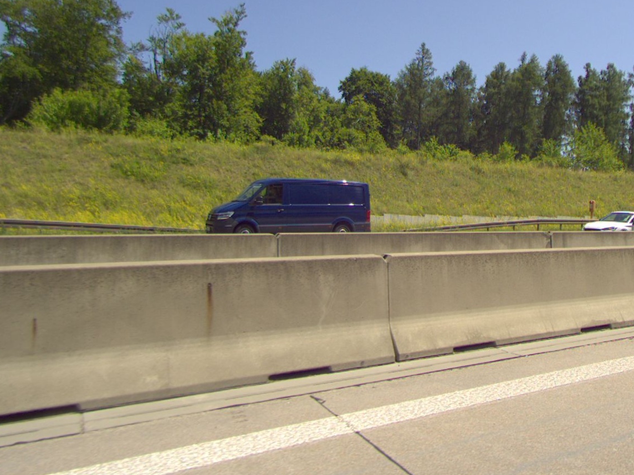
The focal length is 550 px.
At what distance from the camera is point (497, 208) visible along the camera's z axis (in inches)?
1429

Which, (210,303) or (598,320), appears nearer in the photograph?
(210,303)

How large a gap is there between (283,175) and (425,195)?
965 centimetres

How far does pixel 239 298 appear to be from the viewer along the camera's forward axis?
495 cm

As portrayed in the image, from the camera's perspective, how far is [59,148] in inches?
1199

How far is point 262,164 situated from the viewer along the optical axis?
3440 centimetres

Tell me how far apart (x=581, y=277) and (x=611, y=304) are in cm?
62

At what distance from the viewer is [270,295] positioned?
5.04 meters

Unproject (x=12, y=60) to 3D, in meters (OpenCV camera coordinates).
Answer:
(-27.89, -15.91, 54.49)

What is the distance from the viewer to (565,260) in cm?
662

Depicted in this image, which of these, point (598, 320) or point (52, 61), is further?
point (52, 61)

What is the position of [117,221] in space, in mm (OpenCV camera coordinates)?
(-7713, -663, 22851)

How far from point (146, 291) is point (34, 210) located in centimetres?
2350

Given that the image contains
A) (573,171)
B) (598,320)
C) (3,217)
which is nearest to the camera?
(598,320)

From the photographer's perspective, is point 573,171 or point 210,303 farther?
point 573,171

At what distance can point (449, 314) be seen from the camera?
5.83 metres

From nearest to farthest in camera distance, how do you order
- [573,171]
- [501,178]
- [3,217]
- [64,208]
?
[3,217] → [64,208] → [501,178] → [573,171]

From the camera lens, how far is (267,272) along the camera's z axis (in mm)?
5046

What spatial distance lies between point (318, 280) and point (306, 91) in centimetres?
5659

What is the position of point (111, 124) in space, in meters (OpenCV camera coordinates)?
(-12.50, -6.78, 35.67)

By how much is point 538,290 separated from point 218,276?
387cm

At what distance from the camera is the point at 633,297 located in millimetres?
7088

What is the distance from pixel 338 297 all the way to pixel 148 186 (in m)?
25.9
